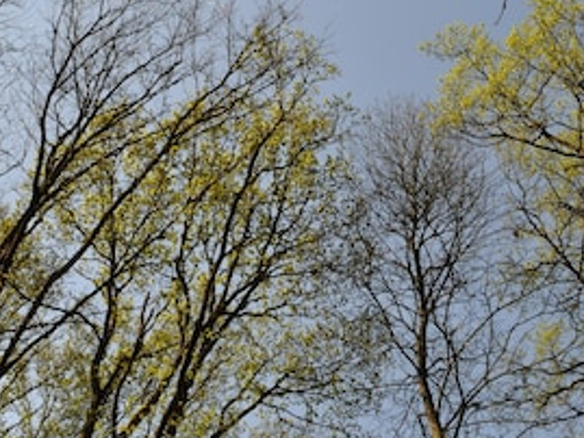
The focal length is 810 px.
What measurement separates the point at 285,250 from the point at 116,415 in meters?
2.67

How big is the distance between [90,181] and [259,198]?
2012 mm

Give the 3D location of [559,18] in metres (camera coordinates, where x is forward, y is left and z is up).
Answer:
(11.42, -3.87, 2.91)

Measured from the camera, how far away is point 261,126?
1023 cm

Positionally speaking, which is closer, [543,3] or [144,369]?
[144,369]

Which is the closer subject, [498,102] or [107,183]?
[107,183]

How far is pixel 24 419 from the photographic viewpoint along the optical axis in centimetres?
1021

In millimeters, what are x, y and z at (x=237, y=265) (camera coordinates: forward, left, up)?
(9443, 618, -518)

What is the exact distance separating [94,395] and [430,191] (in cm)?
612

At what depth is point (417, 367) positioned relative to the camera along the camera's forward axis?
11.1 metres

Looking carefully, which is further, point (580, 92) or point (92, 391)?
point (580, 92)

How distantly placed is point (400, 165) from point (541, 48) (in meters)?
2.77

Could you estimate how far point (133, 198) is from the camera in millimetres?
9469

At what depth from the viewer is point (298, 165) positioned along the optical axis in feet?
33.6

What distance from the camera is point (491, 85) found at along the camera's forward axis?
37.9 feet

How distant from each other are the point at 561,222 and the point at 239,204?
4.81 metres

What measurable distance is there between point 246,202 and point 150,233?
1.29m

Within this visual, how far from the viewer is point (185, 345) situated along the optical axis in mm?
8581

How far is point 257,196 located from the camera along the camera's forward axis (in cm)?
987

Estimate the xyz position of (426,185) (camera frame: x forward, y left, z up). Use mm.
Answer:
(12418, -2077, 534)

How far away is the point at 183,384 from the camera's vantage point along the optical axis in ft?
26.2
